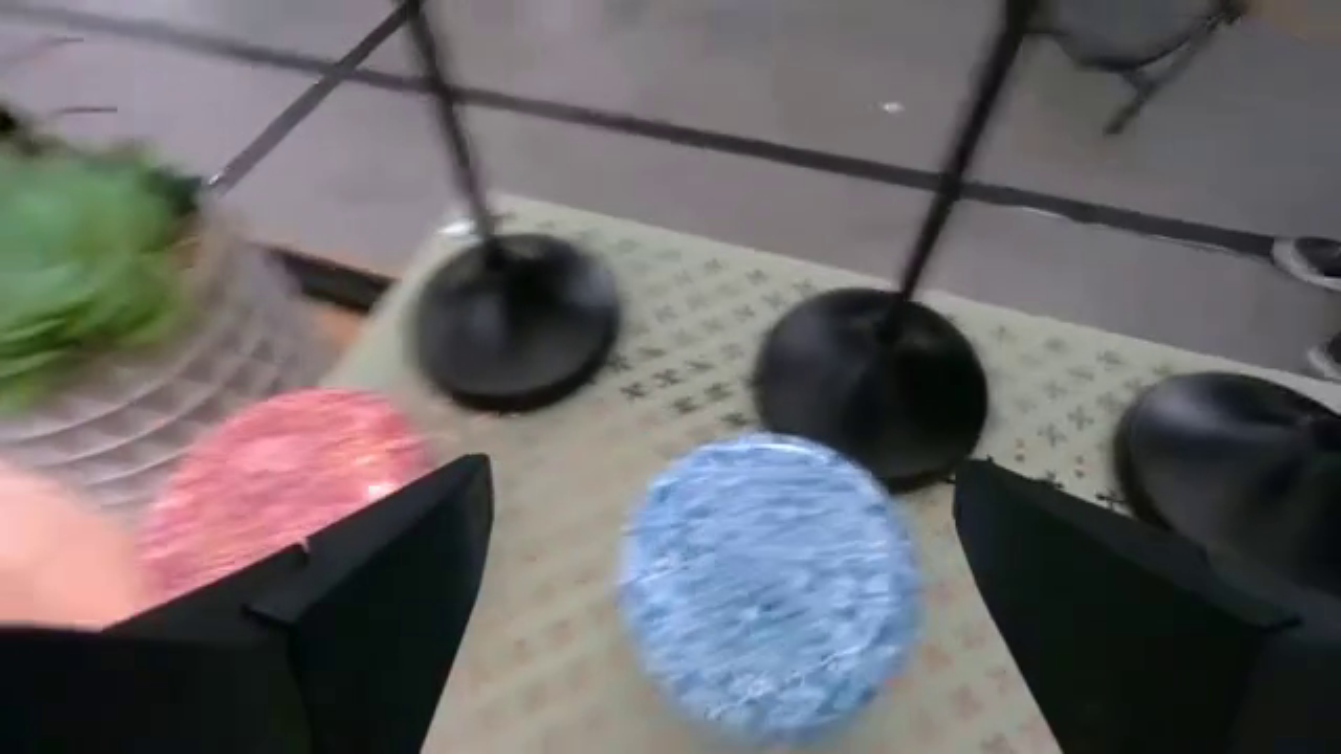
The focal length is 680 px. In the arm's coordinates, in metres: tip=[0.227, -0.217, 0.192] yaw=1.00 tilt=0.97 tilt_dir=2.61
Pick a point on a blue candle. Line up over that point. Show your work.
Blue candle: at (774, 577)
Spot straight below the gripper: (729, 568)
Offset right in the picture ≈ 0.010 m
Offset up in the picture ≈ -0.002 m
Picture right, in the arm's axes = (cos(yaw), sin(yaw)) = (cos(1.00), sin(1.00)) = (0.540, 0.841)
Picture up, in the arm's axes = (-sin(yaw), cos(yaw)) = (-0.841, 0.540)
Move = offset right × picture right + offset up × picture up = 0.010 × (0.540, 0.841) + (-0.002) × (-0.841, 0.540) = (0.007, 0.007) m
New position = tip + move = (0.227, -0.217) + (0.007, 0.007) = (0.234, -0.210) m
Distance to move = √(0.007² + 0.007²) = 0.010 m
Lined up to begin with (within 0.02 m)? 0.010 < 0.02, so yes
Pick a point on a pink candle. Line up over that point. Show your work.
Pink candle: at (273, 493)
Spot straight below the gripper: (729, 568)
Offset right in the picture ≈ -0.100 m
Offset up in the picture ≈ 0.017 m
Picture right, in the arm's axes = (cos(yaw), sin(yaw)) = (cos(1.00), sin(1.00)) = (0.540, 0.841)
Picture up, in the arm's axes = (-sin(yaw), cos(yaw)) = (-0.841, 0.540)
Move = offset right × picture right + offset up × picture up = -0.100 × (0.540, 0.841) + 0.017 × (-0.841, 0.540) = (-0.068, -0.075) m
New position = tip + move = (0.227, -0.217) + (-0.068, -0.075) = (0.159, -0.292) m
Distance to move = √((-0.068)² + (-0.075)²) = 0.101 m
Lined up to begin with (within 0.02 m)? 0.101 ≥ 0.02, so no
